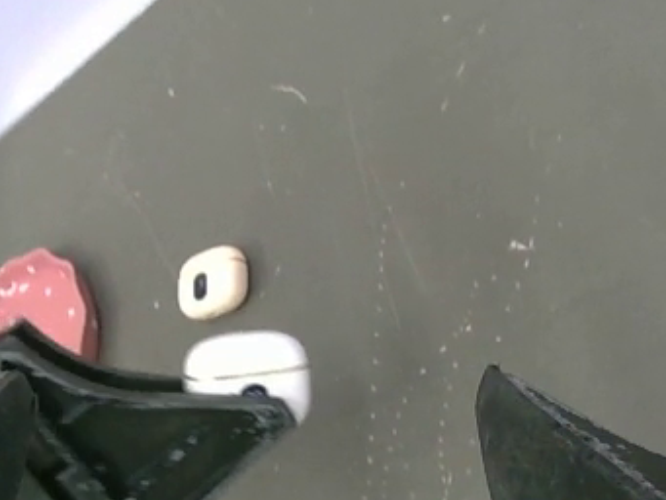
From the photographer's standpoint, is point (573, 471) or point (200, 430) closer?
point (573, 471)

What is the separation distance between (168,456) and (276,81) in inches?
13.17

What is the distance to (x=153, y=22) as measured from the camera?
2.249 ft

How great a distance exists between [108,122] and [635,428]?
20.09 inches

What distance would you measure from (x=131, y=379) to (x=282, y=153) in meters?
0.242

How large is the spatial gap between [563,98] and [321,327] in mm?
184

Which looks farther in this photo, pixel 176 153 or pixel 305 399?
pixel 176 153

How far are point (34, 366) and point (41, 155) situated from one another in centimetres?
50.6

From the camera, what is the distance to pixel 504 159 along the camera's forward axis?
1.393 ft

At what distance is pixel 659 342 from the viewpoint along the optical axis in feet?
1.133

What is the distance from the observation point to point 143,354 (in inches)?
21.34

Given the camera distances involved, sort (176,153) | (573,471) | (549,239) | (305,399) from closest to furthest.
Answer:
(573,471)
(305,399)
(549,239)
(176,153)

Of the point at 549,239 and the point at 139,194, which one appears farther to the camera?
the point at 139,194

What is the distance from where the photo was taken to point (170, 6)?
67.6cm

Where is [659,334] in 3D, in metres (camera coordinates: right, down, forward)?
(0.143, 0.038, 0.347)

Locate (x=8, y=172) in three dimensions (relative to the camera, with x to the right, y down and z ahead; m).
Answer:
(-0.329, -0.079, 0.756)

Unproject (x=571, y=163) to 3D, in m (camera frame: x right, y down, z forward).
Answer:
(0.120, -0.044, 0.401)

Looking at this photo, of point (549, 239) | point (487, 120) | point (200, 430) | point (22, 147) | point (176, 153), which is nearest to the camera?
point (200, 430)

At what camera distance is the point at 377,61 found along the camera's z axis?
1.656 ft

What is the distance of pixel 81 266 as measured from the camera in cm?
62.5

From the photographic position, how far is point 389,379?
1.371ft

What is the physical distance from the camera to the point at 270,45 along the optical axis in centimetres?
57.6

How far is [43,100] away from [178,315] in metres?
0.353
